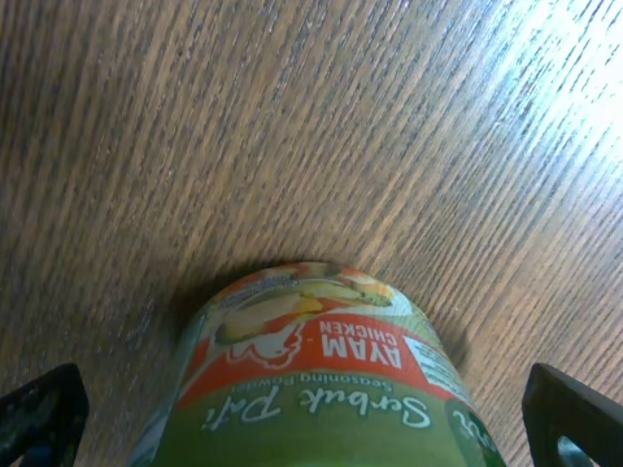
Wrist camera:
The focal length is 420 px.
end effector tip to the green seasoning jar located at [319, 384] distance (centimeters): 4.0
